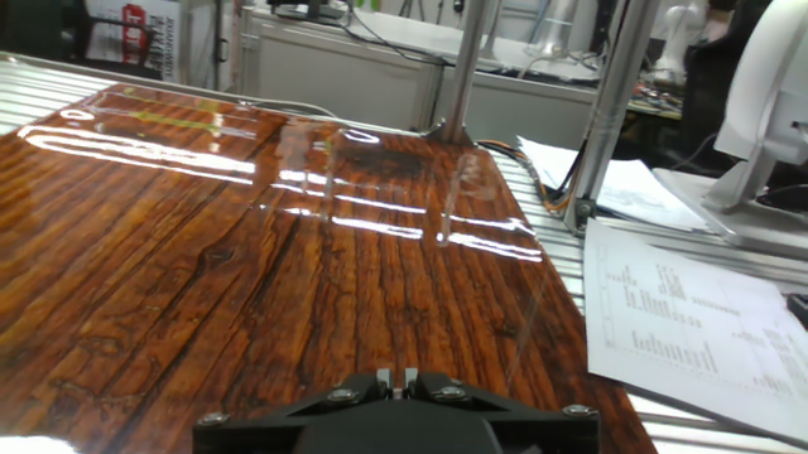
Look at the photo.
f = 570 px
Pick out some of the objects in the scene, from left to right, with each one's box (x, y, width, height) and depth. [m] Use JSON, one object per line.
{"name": "metal post", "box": [441, 0, 46, 144], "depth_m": 0.969}
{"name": "white printed paper", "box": [519, 137, 189, 94], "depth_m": 0.902}
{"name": "metal post", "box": [563, 0, 97, 232], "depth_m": 0.656}
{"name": "white printed paper", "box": [585, 219, 223, 224], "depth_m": 0.510}
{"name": "black office chair", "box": [682, 0, 89, 178], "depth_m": 2.325}

